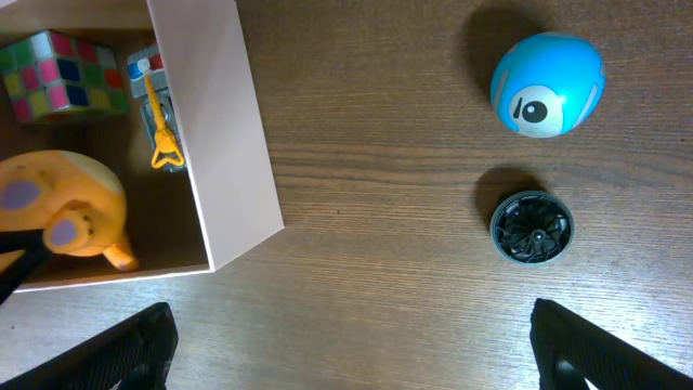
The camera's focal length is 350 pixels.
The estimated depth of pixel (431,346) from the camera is 0.29 m.
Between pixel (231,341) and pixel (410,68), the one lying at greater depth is pixel (231,341).
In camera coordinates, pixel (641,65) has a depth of 0.22 m.
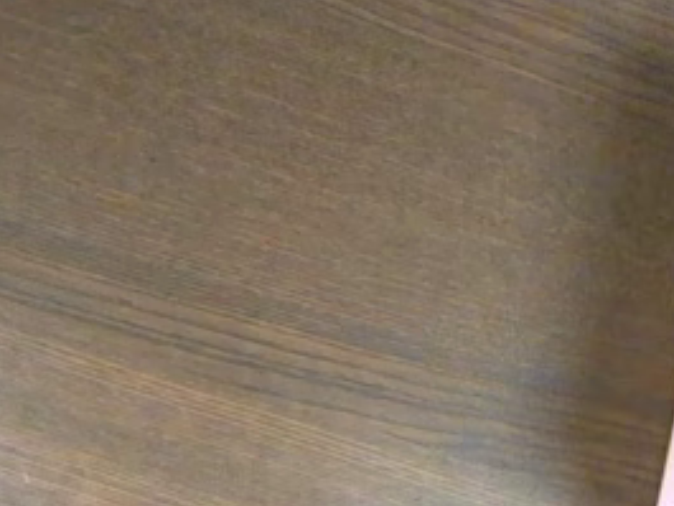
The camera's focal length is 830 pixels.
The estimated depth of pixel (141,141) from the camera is 0.36 m.
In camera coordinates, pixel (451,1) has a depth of 0.37 m.
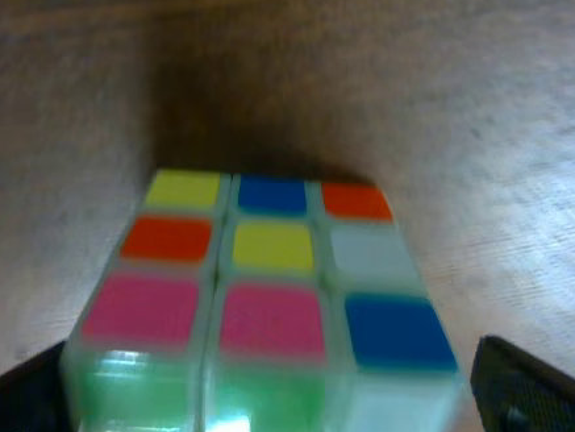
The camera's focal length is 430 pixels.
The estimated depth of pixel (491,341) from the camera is 0.09 m.
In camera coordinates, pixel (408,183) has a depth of 0.11 m.
